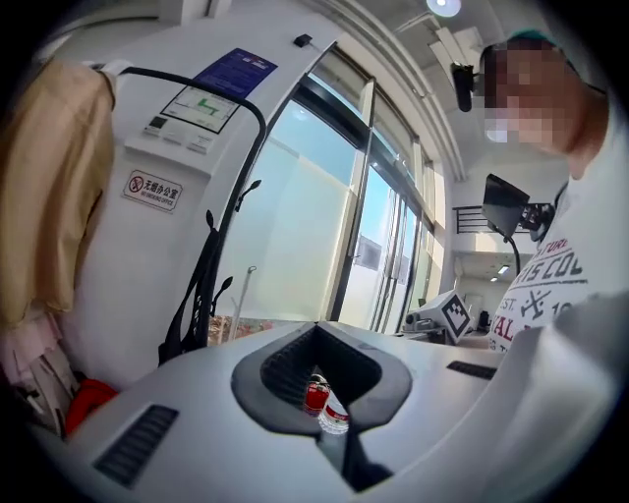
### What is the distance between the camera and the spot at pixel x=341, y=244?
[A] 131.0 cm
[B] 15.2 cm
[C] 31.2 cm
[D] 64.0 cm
A

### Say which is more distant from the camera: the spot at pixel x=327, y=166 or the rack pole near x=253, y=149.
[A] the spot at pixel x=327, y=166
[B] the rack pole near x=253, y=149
A

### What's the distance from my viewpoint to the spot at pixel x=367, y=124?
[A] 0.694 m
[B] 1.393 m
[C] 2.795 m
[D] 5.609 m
B

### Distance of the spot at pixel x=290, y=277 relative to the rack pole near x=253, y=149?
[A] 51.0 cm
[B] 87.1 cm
B

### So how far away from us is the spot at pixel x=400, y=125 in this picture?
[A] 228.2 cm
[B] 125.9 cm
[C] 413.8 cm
A

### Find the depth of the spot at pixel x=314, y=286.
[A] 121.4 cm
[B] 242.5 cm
A

